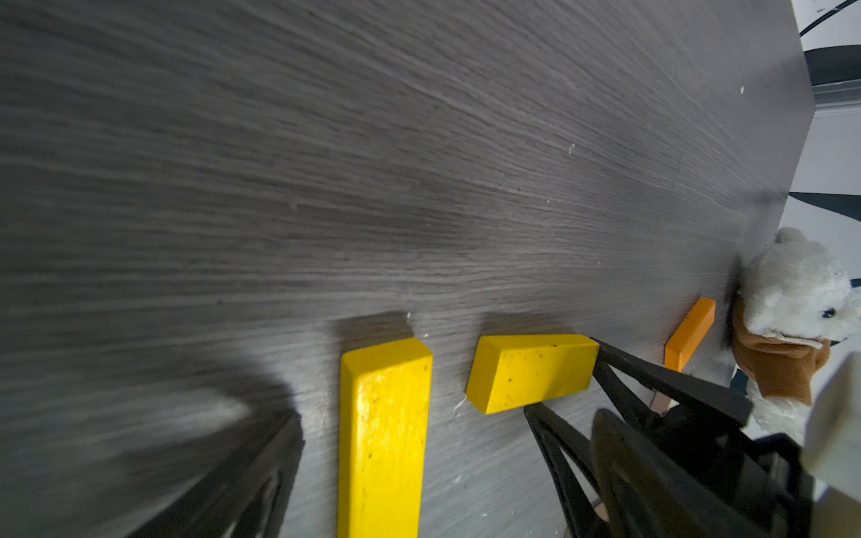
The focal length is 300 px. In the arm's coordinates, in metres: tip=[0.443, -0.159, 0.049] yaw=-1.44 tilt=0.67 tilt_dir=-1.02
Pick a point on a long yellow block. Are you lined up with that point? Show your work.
Long yellow block: pixel (381, 433)
Where the gripper would land, going straight down: (414, 403)
Gap right in the image ~ -0.013 m
Gap up in the image ~ -0.004 m
Image right, in the arm's axes = (cos(yaw), sin(yaw)) = (cos(-1.44), sin(-1.44)) = (0.130, -0.991)
Image up, in the arm's axes = (-sin(yaw), cos(yaw)) = (0.991, 0.130)
Move = gap right * image right + gap up * image up = -0.013 * (0.130, -0.991) + (-0.004) * (0.991, 0.130) = (-0.006, 0.012) m
Goal = tip + move = (0.443, -0.159) + (-0.006, 0.012) = (0.437, -0.147) m
Distance to move = sqrt((-0.006)**2 + 0.012**2) = 0.013 m
Lined up (within 0.02 m)? 0.013 < 0.02, so yes
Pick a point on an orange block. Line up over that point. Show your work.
Orange block: pixel (689, 333)
Where the gripper would land, going straight down: (414, 403)
Gap right in the image ~ 0.325 m
Gap up in the image ~ -0.067 m, after correcting for the viewing angle (in raw pixels, the point is above the landing spot)
Image right, in the arm's axes = (cos(yaw), sin(yaw)) = (cos(-1.44), sin(-1.44)) = (0.130, -0.991)
Image up, in the arm's axes = (-sin(yaw), cos(yaw)) = (0.991, 0.130)
Move = gap right * image right + gap up * image up = 0.325 * (0.130, -0.991) + (-0.067) * (0.991, 0.130) = (-0.024, -0.331) m
Goal = tip + move = (0.443, -0.159) + (-0.024, -0.331) = (0.419, -0.490) m
Distance to move = sqrt((-0.024)**2 + (-0.331)**2) = 0.332 m
Lined up before the move (within 0.02 m)? 0.332 >= 0.02, so no
